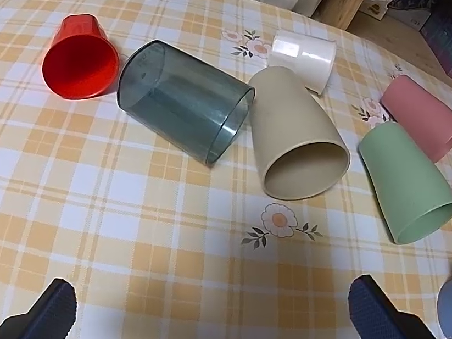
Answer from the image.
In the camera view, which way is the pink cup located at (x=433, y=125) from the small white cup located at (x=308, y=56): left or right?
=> Right.
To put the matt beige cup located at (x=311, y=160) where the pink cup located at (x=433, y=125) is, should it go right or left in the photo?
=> Right.
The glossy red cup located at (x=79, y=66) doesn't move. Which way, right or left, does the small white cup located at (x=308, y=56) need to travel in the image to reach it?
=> Left.
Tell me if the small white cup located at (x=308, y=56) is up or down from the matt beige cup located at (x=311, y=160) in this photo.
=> Up.
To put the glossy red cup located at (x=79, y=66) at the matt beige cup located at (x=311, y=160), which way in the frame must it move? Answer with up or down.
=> Down.
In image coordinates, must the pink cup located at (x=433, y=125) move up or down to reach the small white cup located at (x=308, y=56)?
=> Up.
